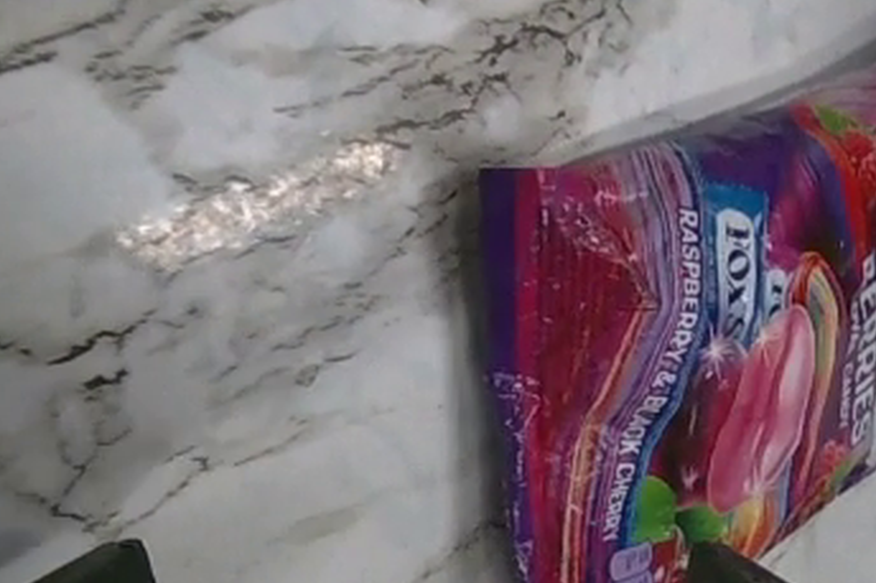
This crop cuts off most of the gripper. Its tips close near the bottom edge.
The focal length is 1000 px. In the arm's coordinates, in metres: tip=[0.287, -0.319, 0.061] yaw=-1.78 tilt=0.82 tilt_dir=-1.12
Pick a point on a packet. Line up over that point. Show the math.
Packet: pixel (699, 304)
Where the gripper would land: (259, 465)
Gap right in the picture: about 0.088 m
Gap up in the picture: about 0.020 m
Picture right, in the arm's axes = (cos(yaw), sin(yaw)) = (cos(-1.78), sin(-1.78)) = (-0.208, -0.978)
Picture up, in the arm's axes = (-sin(yaw), cos(yaw)) = (0.978, -0.208)
Move = gap right * picture right + gap up * picture up = 0.088 * (-0.208, -0.978) + 0.020 * (0.978, -0.208) = (0.001, -0.090) m
New position = tip + move = (0.287, -0.319) + (0.001, -0.090) = (0.288, -0.409) m
Distance to move = sqrt(0.001^2 + (-0.090)^2) = 0.090 m
Lined up before moving (within 0.02 m)? 0.090 >= 0.02, so no
